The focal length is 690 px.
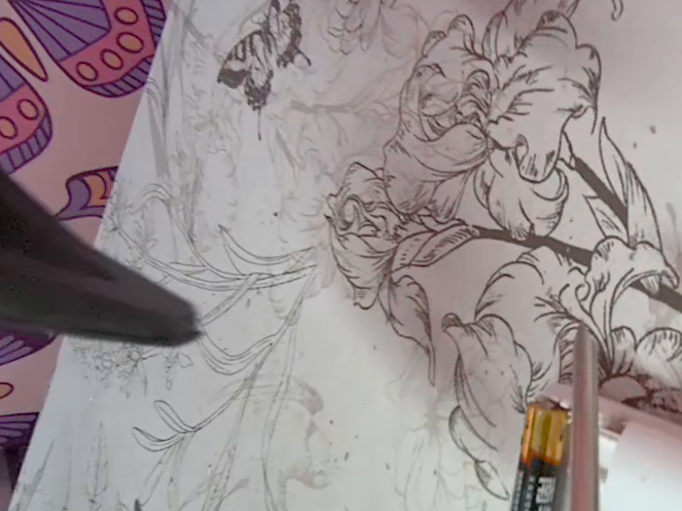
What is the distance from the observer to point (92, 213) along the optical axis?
0.594 meters

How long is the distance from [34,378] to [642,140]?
1.895ft

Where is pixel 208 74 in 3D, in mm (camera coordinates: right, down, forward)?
(-61, -88, 403)

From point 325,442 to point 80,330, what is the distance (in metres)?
0.143

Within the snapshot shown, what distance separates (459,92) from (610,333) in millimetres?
96

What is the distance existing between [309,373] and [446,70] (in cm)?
11.8

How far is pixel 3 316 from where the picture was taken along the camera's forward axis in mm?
133

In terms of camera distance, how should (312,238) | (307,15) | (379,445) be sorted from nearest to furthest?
(379,445) → (312,238) → (307,15)

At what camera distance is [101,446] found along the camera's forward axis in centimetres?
45.8

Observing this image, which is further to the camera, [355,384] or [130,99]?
[130,99]

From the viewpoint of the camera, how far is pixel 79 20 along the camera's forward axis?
1.725ft

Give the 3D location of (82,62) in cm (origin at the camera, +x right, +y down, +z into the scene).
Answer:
(-15.6, -11.9, 54.0)

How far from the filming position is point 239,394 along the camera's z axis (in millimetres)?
326

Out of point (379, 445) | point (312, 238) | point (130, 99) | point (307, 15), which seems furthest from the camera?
point (130, 99)

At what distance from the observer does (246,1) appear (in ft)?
1.231

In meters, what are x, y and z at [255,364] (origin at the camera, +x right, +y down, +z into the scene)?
(-0.031, 0.042, 0.316)

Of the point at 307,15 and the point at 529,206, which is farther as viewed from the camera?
the point at 307,15

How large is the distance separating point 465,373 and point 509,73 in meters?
0.085

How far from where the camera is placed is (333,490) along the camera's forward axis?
256 millimetres

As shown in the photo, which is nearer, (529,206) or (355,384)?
(529,206)

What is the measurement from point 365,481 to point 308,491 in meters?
0.036

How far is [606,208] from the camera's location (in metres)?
0.167

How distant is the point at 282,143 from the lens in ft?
1.061
